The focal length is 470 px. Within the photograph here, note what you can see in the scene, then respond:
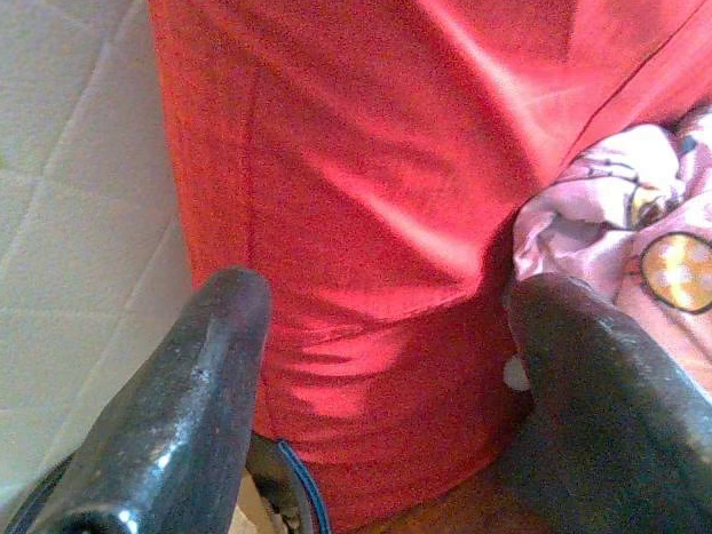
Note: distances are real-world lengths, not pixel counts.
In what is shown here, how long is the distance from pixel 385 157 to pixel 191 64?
94mm

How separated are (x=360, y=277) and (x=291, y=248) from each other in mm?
63

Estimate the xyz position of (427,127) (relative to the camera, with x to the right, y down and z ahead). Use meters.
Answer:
(0.034, -0.066, 0.217)

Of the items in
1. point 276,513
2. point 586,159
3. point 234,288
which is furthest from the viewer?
point 276,513

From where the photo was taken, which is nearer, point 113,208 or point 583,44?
point 583,44

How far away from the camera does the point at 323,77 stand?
181mm

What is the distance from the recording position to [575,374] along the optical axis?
76mm

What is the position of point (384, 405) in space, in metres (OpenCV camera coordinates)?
(0.031, 0.156, 0.514)

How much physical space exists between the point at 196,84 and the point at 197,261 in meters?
0.142

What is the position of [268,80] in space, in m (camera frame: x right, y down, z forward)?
(-0.035, -0.075, 0.183)

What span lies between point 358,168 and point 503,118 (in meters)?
0.079

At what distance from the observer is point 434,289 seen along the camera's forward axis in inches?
15.55

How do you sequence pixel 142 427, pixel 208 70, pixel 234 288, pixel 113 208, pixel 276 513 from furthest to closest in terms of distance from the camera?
1. pixel 276 513
2. pixel 113 208
3. pixel 208 70
4. pixel 234 288
5. pixel 142 427

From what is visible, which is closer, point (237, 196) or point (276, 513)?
point (237, 196)

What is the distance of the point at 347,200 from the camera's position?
0.239 metres

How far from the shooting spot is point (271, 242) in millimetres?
264

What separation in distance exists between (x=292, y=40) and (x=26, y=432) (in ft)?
1.538

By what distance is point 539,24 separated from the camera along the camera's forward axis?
0.643ft

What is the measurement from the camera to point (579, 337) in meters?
0.075

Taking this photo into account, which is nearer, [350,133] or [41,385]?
[350,133]

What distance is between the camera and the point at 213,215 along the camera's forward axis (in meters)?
0.258

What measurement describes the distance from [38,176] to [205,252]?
0.137m

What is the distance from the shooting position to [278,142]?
0.206m
